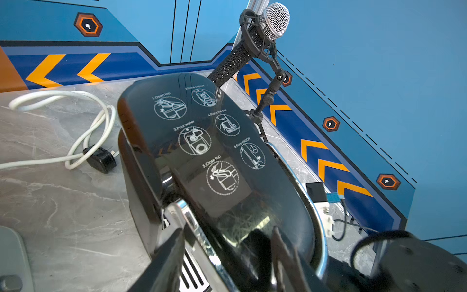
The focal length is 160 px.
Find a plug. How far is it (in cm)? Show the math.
Pixel: (101, 160)
Edge pixels: (99, 170), (105, 149)
Apparent span = √((105 − 99)² + (170 − 149)²) = 22 px
Real span ≈ 3.8 cm
Distance from the camera = focal length × real span ÷ apparent span = 160 × 3.8 ÷ 22 = 27.6 cm
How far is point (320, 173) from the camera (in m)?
0.566
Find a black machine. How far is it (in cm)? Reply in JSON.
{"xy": [226, 217], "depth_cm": 9.2}
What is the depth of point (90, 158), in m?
0.274
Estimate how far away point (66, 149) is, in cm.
29.7
